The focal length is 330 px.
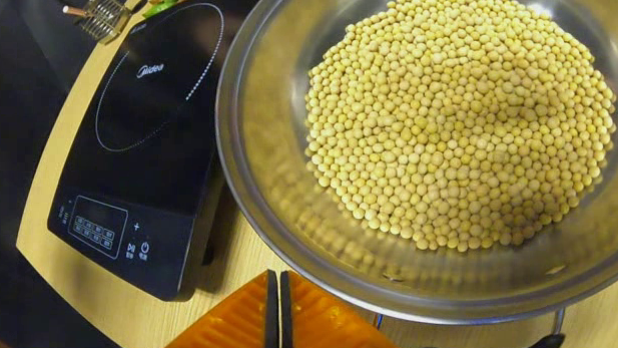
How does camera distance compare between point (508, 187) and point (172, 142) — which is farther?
point (172, 142)

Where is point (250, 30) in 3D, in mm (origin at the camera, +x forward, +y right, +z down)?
(211, -39, -115)

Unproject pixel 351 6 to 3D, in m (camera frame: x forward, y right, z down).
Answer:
(0.223, 0.036, -0.144)

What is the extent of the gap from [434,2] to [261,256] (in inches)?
9.71

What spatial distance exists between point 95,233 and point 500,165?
32.7cm

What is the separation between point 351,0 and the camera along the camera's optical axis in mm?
220

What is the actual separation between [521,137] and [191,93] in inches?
9.71

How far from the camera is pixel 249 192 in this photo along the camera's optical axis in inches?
7.08

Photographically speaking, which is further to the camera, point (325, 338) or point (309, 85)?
point (309, 85)

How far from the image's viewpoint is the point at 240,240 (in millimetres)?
241

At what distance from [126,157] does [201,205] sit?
0.385 ft

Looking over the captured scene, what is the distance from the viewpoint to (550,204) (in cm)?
14.4

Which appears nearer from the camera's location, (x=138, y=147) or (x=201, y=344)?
(x=201, y=344)

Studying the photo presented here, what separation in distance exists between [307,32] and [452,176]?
15.6 centimetres

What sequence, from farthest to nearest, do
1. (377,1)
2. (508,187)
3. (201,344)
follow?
(377,1) → (508,187) → (201,344)

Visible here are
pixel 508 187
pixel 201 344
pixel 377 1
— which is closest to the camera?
pixel 201 344

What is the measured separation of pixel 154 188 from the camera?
23.9cm

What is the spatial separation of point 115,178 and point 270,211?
0.609 ft

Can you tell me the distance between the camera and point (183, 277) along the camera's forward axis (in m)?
0.20

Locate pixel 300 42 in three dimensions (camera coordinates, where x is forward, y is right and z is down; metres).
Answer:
(0.231, -0.004, -0.112)

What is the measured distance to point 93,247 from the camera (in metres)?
0.25

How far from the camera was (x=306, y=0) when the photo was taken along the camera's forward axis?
213mm

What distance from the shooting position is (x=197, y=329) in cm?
9.2
